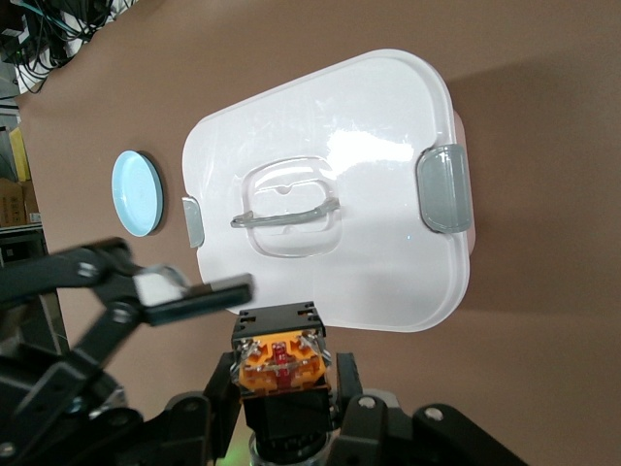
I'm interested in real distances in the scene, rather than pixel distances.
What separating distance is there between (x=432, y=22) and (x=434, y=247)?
27.3 centimetres

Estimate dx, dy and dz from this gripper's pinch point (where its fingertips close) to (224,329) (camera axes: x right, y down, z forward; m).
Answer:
(-0.159, 0.123, 0.559)

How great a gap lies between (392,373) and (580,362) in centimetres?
22.1

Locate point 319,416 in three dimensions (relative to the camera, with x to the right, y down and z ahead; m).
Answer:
(0.003, 0.066, 0.135)

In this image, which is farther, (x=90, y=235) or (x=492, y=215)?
(x=90, y=235)

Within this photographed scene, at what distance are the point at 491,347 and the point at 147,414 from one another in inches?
35.97

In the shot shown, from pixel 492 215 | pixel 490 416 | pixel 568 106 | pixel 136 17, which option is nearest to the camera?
pixel 568 106

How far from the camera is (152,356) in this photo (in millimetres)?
912

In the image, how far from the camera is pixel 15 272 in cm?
18.0

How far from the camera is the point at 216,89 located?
628 millimetres

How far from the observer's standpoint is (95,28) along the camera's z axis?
0.81 meters

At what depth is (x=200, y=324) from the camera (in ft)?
2.52

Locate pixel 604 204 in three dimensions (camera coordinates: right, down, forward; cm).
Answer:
(27.3, -2.8, 34.7)

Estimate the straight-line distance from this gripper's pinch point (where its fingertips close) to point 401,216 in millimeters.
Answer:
179

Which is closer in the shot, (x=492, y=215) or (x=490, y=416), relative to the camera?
(x=492, y=215)

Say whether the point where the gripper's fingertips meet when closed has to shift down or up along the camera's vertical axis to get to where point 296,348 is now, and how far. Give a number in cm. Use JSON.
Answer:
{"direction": "up", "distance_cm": 1.9}

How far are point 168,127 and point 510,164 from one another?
0.60 metres

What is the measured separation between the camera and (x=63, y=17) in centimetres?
87.8

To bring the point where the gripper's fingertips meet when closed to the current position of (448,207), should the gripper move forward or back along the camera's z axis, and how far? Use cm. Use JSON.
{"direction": "forward", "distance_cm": 11.5}

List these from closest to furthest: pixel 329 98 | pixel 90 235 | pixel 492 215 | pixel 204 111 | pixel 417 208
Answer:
pixel 417 208 < pixel 329 98 < pixel 492 215 < pixel 204 111 < pixel 90 235

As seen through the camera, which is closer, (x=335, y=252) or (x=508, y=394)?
(x=335, y=252)

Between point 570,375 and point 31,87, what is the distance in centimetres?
139.7

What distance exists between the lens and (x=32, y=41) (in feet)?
3.17

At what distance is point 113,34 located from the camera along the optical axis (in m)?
0.79

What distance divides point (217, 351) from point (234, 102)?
18.65 inches

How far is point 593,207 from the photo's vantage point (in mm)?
352

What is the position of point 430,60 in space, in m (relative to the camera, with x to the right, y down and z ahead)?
(0.132, -0.195, 0.418)
